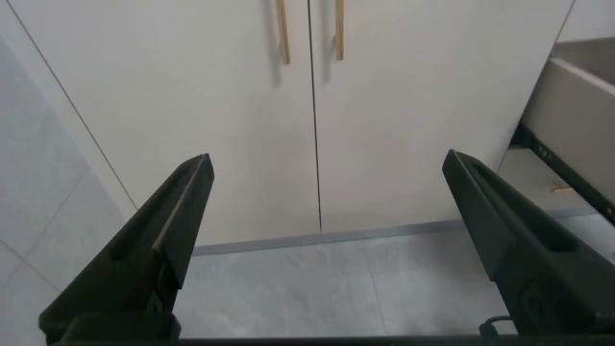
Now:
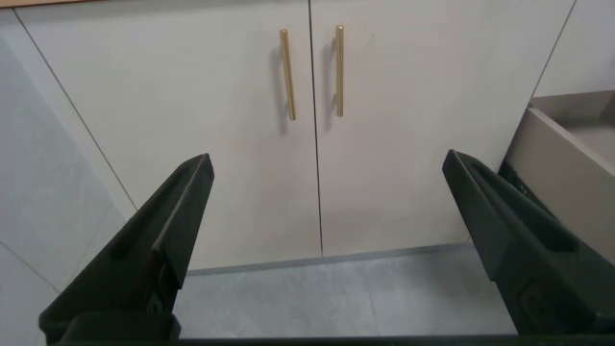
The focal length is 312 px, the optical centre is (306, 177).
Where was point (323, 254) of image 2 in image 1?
[322, 230]
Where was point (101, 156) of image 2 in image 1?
[72, 108]
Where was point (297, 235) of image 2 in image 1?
[293, 209]
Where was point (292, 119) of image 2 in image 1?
[286, 63]
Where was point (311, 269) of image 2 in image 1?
[310, 249]
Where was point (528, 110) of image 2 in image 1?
[550, 61]
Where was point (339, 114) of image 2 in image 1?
[339, 59]
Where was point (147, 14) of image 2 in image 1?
out of view
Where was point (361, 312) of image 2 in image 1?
[363, 294]
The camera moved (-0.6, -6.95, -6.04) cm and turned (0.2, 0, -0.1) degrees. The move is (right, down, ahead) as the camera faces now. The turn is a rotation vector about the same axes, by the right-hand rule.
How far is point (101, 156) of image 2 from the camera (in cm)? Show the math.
Same point in image 1: (72, 108)
Lens distortion: small
With the camera's turn undone = (72, 108) rotated by (-0.2, 0, 0.1) degrees = (72, 109)
Disparity in y = 109 − 156 = -47 px
Pixels from centre = 109 − 177 = -68 px
Depth = (focal length × move down − pixels from centre × move ahead) ÷ disparity = (312 × (-6.95) − (-68) × (-6.04)) ÷ (-47) = (-2168.4 − 410.72) ÷ (-47) = -2579.12 ÷ (-47) = 54.9 cm
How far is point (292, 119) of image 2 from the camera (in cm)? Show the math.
Same point in image 1: (286, 63)
Lens distortion: small
With the camera's turn undone = (286, 63) rotated by (-0.2, 0, 0.1) degrees = (286, 64)
Disparity in y = 64 − 119 = -55 px
Pixels from centre = 64 − 177 = -113 px
Depth = (focal length × move down − pixels from centre × move ahead) ÷ disparity = (312 × (-6.95) − (-113) × (-6.04)) ÷ (-55) = (-2168.4 − 682.52) ÷ (-55) = -2850.92 ÷ (-55) = 51.8 cm
